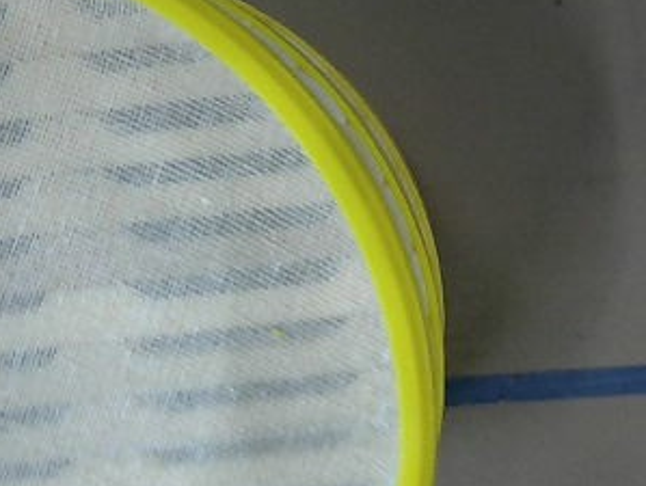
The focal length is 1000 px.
Let me check the distance from the spot at <424, 439> to the spot at <424, 465>. In centimetres, please. Format: JSON Answer: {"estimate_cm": 0.6}
Let me check the distance from the spot at <426, 109> to the spot at <612, 273>. In centimetres, please. Format: JSON Answer: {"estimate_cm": 8.2}
Let me check the distance from the spot at <400, 307> to the spot at <508, 50>. In centimetres, please. Format: JSON Answer: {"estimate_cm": 13.9}
